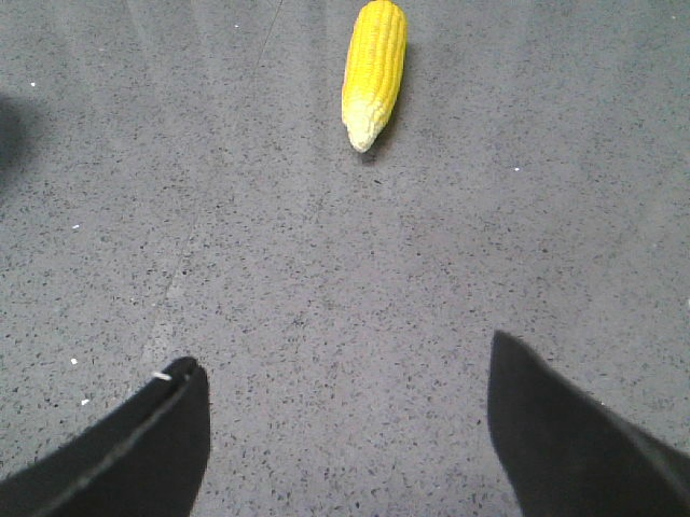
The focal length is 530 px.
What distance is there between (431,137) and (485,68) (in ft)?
0.39

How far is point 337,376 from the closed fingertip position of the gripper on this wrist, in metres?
0.18

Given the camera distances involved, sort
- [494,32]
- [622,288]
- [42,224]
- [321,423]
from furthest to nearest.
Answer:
1. [494,32]
2. [42,224]
3. [622,288]
4. [321,423]

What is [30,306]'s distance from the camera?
1.049ft

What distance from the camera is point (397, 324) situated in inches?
12.30

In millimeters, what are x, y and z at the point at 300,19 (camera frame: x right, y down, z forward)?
(-43, -234, 552)

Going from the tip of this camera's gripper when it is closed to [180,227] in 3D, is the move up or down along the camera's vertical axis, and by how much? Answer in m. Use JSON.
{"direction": "up", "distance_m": 0.044}

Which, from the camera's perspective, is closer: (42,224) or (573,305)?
(573,305)

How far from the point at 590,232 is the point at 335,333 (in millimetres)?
189

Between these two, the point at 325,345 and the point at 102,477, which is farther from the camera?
the point at 325,345

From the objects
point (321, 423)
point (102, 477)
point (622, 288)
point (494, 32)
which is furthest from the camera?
point (494, 32)

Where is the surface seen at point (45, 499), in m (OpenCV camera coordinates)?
(-0.036, 0.031, 0.066)

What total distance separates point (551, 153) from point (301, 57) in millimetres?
245

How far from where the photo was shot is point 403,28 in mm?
462

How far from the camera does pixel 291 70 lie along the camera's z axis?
49.1 centimetres

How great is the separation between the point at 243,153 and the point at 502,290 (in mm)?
220

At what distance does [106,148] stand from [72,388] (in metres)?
0.20

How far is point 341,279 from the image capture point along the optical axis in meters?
0.33

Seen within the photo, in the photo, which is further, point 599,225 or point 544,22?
point 544,22

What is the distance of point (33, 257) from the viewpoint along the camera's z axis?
343 mm

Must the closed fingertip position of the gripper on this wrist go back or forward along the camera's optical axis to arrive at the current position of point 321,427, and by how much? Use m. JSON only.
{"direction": "forward", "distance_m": 0.157}

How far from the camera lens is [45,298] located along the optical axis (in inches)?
12.72

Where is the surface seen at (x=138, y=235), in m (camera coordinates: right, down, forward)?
(-0.136, -0.007, 0.356)

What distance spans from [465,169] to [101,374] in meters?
0.28

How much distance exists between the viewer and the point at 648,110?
450mm

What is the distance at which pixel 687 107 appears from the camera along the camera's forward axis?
0.45 m

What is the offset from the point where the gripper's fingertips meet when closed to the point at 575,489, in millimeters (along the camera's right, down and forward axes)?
(32, 5, -36)
